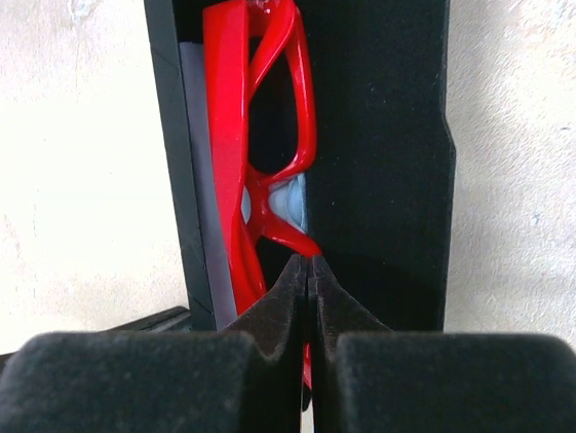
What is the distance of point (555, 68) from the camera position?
126 millimetres

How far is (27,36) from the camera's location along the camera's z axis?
199 mm

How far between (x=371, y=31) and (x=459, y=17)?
0.097 ft

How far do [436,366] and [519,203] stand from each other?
0.428 ft

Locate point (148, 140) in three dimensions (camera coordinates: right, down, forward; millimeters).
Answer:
(-64, -35, 190)

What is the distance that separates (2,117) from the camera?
21.9 cm

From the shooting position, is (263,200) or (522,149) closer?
(522,149)

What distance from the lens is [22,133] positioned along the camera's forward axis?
0.217m

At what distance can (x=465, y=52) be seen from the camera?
0.439 ft

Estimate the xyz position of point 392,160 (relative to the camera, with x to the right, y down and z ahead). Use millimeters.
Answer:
(38, -20, 145)

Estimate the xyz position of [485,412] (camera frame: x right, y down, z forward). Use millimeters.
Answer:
(15, 15, 30)

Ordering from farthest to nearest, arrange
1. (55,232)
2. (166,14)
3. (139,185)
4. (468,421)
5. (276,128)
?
1. (55,232)
2. (139,185)
3. (276,128)
4. (166,14)
5. (468,421)

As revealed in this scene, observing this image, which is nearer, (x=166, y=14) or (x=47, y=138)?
(x=166, y=14)

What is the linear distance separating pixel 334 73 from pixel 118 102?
0.341 ft

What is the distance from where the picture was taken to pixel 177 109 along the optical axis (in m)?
0.140

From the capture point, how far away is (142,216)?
20.4 centimetres

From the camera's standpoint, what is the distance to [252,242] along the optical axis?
157 mm

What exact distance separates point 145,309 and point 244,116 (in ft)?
0.444

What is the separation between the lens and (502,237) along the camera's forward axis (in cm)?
14.5

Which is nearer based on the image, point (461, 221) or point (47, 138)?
point (461, 221)

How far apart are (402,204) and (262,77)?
67mm

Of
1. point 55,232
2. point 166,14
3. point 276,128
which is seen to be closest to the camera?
point 166,14

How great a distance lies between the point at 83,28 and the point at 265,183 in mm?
113
